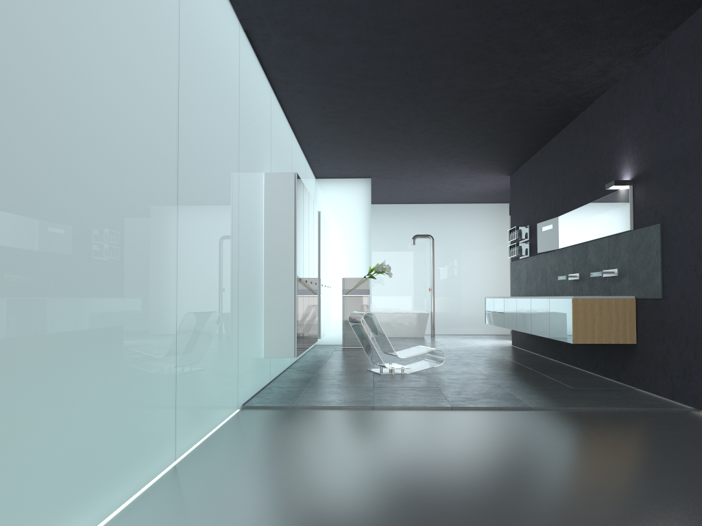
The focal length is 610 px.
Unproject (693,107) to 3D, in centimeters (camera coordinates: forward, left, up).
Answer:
(583, -329, 162)

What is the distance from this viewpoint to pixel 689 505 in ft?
10.4

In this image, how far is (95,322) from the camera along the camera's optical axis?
9.37ft

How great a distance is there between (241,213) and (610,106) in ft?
16.6

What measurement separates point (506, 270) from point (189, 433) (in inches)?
562

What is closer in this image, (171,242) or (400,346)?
(171,242)

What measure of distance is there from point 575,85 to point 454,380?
13.4 feet

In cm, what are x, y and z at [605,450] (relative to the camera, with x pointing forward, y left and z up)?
(433, -182, -124)

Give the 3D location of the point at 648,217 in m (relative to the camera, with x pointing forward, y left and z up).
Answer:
(6.80, -3.32, 0.66)

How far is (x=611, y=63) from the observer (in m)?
7.05

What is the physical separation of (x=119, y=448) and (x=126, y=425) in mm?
130

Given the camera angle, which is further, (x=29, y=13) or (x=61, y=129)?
(x=61, y=129)

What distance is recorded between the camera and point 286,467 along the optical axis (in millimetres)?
3903

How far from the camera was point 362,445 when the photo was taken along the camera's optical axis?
4.48m

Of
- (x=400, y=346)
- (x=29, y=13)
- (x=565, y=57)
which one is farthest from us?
(x=400, y=346)

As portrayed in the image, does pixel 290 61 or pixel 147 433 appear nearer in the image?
pixel 147 433

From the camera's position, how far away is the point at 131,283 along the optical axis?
328 cm

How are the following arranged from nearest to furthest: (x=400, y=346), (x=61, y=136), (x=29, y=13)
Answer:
(x=29, y=13), (x=61, y=136), (x=400, y=346)

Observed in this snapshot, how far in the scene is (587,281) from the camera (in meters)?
8.69

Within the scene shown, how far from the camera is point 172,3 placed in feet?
13.0

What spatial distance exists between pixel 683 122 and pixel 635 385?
303cm

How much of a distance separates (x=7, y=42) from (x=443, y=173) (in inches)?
460

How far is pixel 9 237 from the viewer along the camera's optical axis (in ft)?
7.17
